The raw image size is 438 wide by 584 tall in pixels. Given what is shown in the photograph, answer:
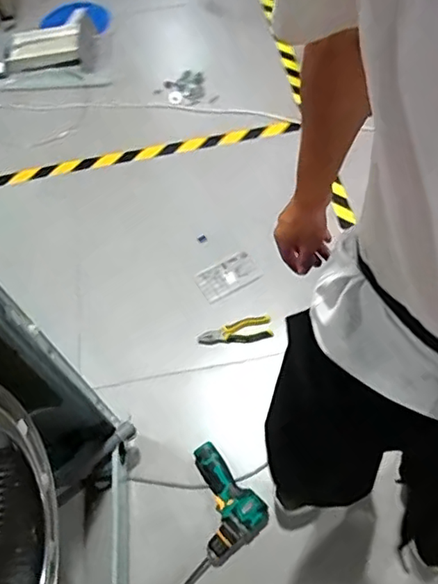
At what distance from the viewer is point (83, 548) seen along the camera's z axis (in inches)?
47.29

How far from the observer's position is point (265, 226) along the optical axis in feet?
5.05

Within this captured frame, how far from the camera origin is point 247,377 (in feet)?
4.47

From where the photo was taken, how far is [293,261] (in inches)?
27.74

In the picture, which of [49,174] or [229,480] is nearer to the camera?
[229,480]

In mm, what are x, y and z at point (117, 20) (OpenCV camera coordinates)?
(-407, -1086, 2169)

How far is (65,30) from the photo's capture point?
2.07m

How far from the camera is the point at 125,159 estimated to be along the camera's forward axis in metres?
1.77

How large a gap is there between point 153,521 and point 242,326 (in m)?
0.51

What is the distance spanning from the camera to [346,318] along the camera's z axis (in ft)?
1.73

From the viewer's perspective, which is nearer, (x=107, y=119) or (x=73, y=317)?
(x=73, y=317)

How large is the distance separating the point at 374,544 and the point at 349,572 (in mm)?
78

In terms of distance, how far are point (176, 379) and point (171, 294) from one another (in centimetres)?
25.0

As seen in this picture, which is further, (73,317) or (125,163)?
(125,163)

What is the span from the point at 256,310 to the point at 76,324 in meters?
0.49

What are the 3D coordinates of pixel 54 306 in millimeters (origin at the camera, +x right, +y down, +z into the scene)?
(-455, 41, 1528)

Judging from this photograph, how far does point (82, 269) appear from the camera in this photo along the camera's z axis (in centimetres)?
159.9

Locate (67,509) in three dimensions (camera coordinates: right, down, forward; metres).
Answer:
(-0.338, 0.485, 1.240)

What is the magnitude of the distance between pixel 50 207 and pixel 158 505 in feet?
3.11

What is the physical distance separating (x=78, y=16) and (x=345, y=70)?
1967 millimetres

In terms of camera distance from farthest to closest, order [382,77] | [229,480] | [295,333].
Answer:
[229,480]
[295,333]
[382,77]

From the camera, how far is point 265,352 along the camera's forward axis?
138.5 centimetres

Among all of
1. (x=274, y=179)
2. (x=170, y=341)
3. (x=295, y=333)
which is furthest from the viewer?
(x=274, y=179)
